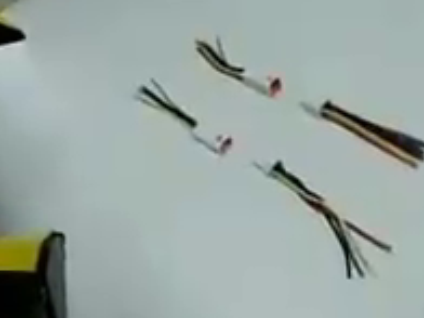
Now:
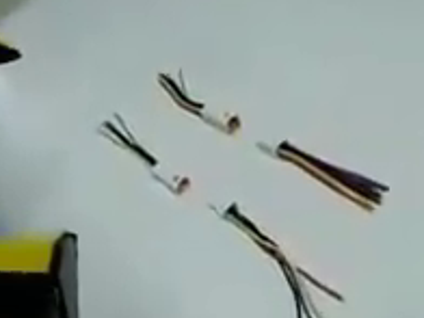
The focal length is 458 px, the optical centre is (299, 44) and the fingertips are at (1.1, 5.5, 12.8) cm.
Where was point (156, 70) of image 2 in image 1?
[193, 38]
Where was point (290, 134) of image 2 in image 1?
[331, 95]
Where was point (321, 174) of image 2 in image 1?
[364, 132]
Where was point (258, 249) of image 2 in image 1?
[304, 204]
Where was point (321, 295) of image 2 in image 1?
[369, 246]
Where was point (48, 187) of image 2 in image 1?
[79, 157]
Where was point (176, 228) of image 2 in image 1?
[218, 187]
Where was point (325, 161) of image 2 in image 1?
[368, 120]
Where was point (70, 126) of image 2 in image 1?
[103, 94]
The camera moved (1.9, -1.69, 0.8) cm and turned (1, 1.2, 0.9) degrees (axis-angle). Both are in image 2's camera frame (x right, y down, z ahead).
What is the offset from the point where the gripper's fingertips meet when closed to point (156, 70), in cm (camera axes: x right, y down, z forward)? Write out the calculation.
In image 1: (193, 38)
Lens distortion: too large to triangulate
Depth ~ 35.0 cm
Right of the camera ~ -11.3 cm
Down from the camera ~ 2.0 cm
From the fingertips = (right, down, depth) - fingertips = (-11.3, 2.0, 35.0) - (1.1, 5.5, 12.8) = (-12.4, -3.5, 22.2) cm
If I closed now, would that point be between the fingertips? no
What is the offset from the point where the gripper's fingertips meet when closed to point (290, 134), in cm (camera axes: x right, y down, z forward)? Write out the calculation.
In image 1: (331, 95)
Lens distortion: small
Corrected for the turn = (331, 95) rotated by (-1, -1.2, -0.9) degrees = (322, 103)
Shift in x = 322 - 290 = 32 px
Pixels from centre = 322 - 299 = 23 px
Depth = (focal length * move right - pixels from centre * move ahead) / shift = (458 * 1.9 - 23 * 0.8) / 32 = (870.2 - 18.4) / 32 = 851.8 / 32 = 26.6 cm
Right of the camera = (x - centre x) * depth / focal length = (290 - 299) * 26.6 / 458 = -0.5 cm
Down from the camera = (y - centre y) * depth / focal length = (134 - 44) * 26.6 / 458 = 5.2 cm
From the fingertips = (right, down, depth) - fingertips = (-0.5, 5.2, 26.6) - (1.1, 5.5, 12.8) = (-1.6, -0.3, 13.8) cm
If I closed now, would that point be between the fingertips? no
